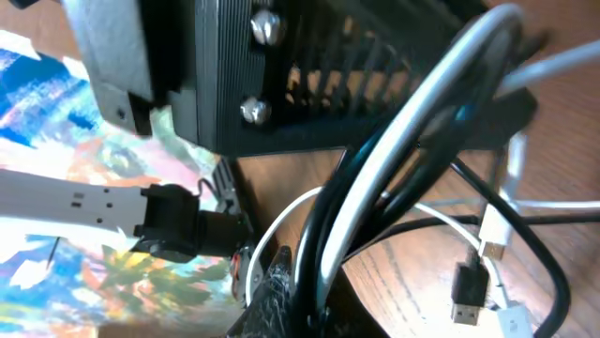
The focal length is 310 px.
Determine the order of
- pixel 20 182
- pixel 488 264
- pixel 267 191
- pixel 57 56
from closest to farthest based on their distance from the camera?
pixel 488 264
pixel 20 182
pixel 267 191
pixel 57 56

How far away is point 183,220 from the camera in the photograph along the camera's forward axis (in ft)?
1.266

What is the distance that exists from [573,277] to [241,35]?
22.2 centimetres

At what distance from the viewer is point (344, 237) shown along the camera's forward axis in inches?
2.44

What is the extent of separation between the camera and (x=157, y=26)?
0.198 ft

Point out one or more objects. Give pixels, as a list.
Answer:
- black USB plug (466, 293)
- white plug (492, 234)

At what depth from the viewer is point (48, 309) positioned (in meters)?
1.167

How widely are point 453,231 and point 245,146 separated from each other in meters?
0.211

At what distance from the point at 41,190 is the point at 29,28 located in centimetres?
60.5

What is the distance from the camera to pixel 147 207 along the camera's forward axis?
0.361m

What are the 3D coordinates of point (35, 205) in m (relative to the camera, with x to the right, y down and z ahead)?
(-0.260, 0.037, 0.298)

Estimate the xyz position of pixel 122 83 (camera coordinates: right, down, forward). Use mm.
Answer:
(-40, -19, 69)

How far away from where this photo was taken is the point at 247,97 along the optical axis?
67 millimetres

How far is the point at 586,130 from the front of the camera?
18.3 cm

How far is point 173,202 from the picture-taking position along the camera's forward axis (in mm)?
385

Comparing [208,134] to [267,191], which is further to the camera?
[267,191]

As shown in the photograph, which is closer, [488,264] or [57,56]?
[488,264]

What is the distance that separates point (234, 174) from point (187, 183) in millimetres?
553
